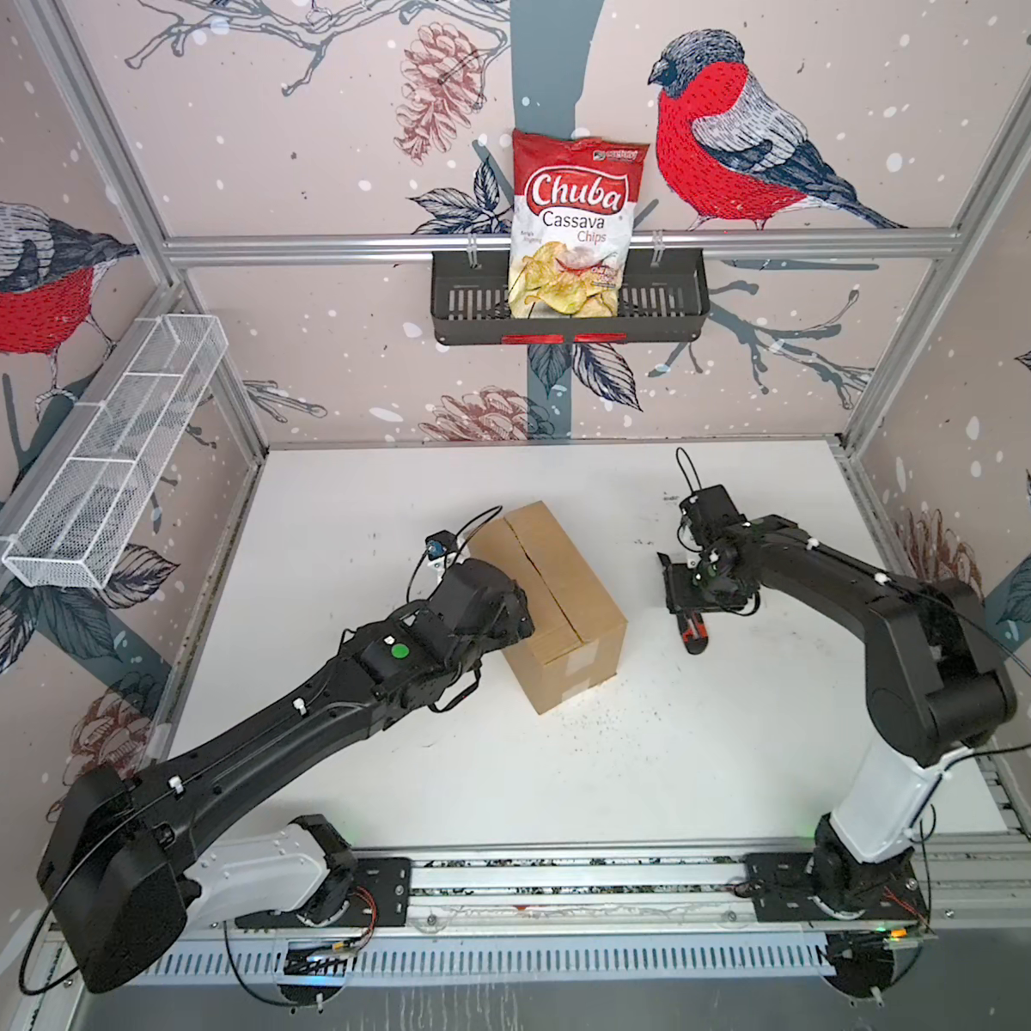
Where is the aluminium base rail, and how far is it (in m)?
(585, 893), 0.756 m
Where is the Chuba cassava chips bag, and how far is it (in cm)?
(554, 276), 89.0 cm
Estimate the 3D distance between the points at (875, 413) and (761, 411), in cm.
21.2
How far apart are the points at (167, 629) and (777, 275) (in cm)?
113.0
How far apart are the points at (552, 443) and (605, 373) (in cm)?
18.9
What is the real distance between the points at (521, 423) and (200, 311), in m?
0.59
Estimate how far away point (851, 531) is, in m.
1.12
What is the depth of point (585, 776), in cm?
84.2
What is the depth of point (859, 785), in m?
0.61
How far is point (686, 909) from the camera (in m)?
0.73
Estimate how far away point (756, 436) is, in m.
1.28
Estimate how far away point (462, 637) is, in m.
0.60
